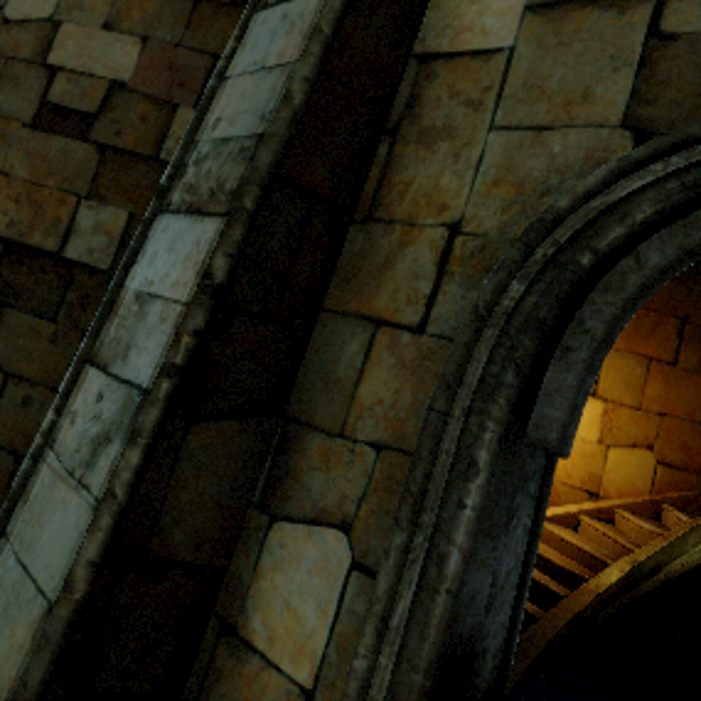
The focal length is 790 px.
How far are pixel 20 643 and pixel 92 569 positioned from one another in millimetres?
460

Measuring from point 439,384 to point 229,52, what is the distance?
203 cm

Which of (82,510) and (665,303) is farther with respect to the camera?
(665,303)

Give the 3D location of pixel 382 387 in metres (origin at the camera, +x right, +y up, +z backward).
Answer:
(0.11, -0.12, -3.27)

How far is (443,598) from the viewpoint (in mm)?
2864

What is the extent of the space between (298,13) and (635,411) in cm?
921

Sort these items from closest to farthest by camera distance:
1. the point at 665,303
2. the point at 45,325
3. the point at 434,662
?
the point at 434,662 → the point at 45,325 → the point at 665,303

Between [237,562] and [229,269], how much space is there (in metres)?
1.23

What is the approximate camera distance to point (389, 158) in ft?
11.8

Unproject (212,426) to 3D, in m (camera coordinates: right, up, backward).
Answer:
(-0.58, -0.29, -3.31)

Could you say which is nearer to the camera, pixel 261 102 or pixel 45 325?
pixel 261 102

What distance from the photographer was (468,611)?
3.03 metres

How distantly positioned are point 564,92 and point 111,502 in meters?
2.34

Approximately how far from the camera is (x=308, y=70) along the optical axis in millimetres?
3183

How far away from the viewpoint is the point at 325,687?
3.08 m

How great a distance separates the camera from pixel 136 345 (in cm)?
335

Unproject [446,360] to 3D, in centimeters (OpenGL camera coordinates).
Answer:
(33, -1, -300)

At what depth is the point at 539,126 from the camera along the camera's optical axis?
124 inches

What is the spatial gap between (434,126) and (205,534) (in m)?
1.98

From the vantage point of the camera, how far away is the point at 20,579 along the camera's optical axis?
3284 mm

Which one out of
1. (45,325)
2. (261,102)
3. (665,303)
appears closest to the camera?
(261,102)

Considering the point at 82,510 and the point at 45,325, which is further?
the point at 45,325

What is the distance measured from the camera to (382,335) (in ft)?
10.9
